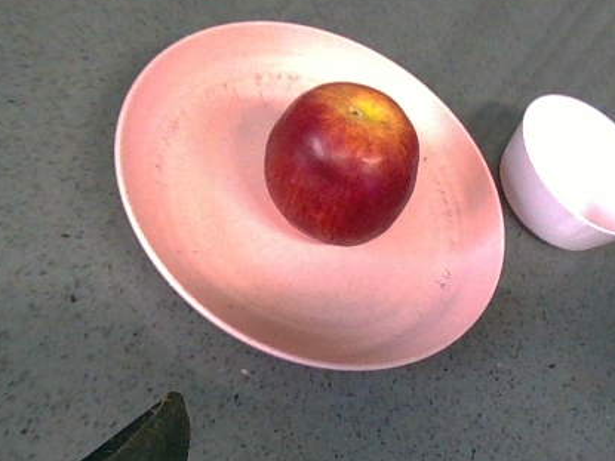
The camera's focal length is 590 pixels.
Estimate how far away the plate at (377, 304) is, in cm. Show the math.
Physical size ≈ 21.2 cm
Edges: (135, 80), (482, 312)
Size in pixels = √((482 - 135)² + (312 - 80)²) = 417 px
Depth = focal length · physical size / size in pixels = 590 · 21.2 / 417 = 30.0 cm
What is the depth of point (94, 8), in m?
0.33
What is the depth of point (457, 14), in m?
0.49
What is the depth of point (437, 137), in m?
0.38
